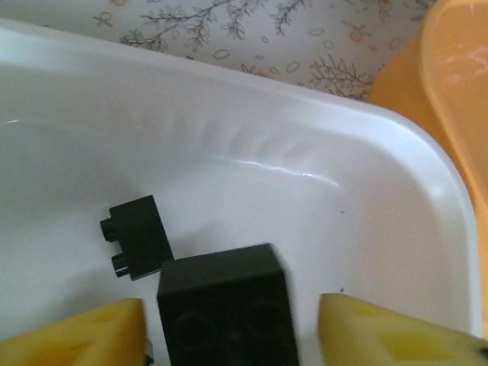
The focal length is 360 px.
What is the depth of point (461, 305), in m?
0.146
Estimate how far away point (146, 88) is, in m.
0.150
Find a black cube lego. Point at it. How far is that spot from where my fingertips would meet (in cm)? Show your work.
Where the fingertips would meet: pixel (232, 314), depth ~ 9.4 cm
Black cube lego: pixel (223, 302), depth ~ 8.4 cm
Forward = object depth - fingertip depth = 8.4 - 9.4 = -1.0 cm
Right of the fingertips ~ -0.2 cm
Down from the fingertips ~ -0.7 cm
Total distance = sqrt(forward**2 + right**2 + down**2) = sqrt((-1.0)**2 + (-0.2)**2 + (-0.7)**2) = 1.2 cm
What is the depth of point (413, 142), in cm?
15.6
